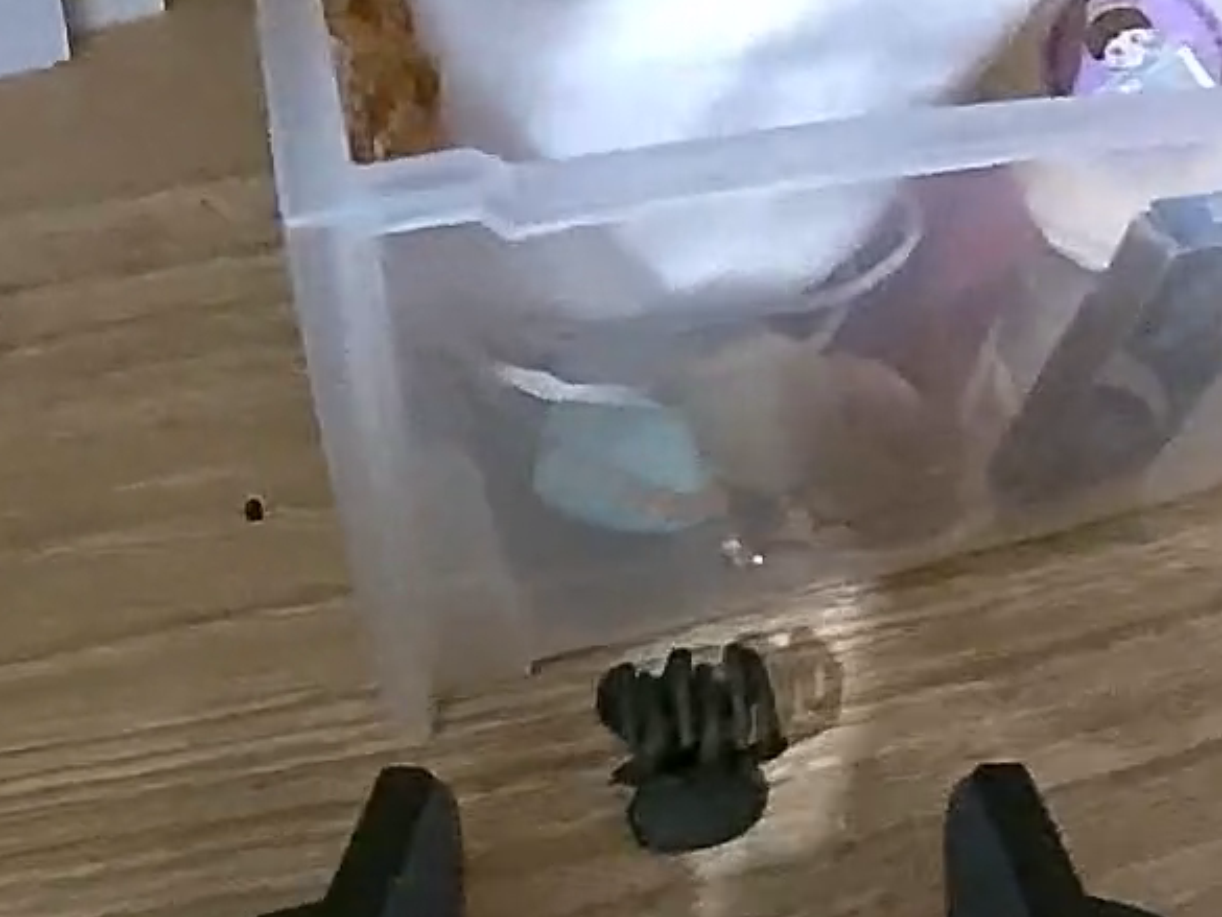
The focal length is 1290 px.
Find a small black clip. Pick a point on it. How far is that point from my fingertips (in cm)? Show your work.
Where the fingertips would meet: at (705, 811), depth: about 13.1 cm
Small black clip: at (690, 723), depth: about 13.0 cm
Ahead = object depth - fingertip depth = 13.0 - 13.1 = -0.1 cm
Right of the fingertips: about -0.2 cm
Down from the fingertips: about -0.9 cm
Distance = sqrt(ahead^2 + right^2 + down^2) = sqrt((-0.1)^2 + (-0.2)^2 + (-0.9)^2) = 0.9 cm
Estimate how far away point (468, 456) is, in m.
0.11
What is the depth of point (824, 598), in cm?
16.0
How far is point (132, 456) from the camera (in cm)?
16.3
